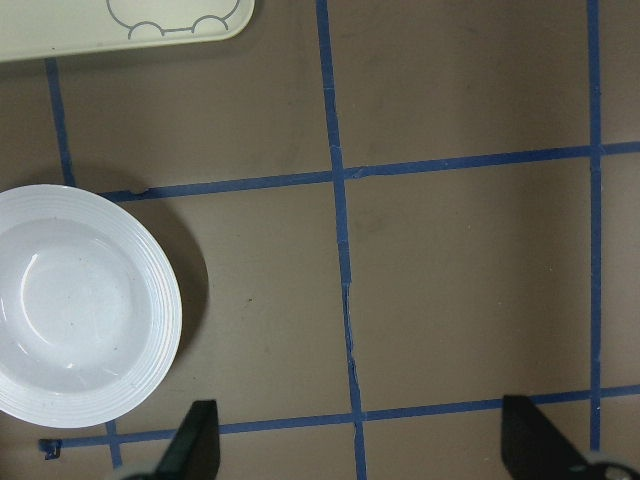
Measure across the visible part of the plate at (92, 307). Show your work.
True size ≈ 21.3 cm
Edge pixels: (90, 193), (90, 424)
Size in the image = 424 - 193 = 231 px
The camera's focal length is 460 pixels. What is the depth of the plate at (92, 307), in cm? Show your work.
Depth = focal length · true size / size in the image = 460 · 21.3 / 231 = 42.4 cm
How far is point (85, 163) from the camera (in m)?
0.421
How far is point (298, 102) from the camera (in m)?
0.416
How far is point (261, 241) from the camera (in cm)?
43.4
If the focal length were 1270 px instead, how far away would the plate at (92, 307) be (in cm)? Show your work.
Depth = focal length · true size / size in the image = 1270 · 21.3 / 231 = 117.1 cm
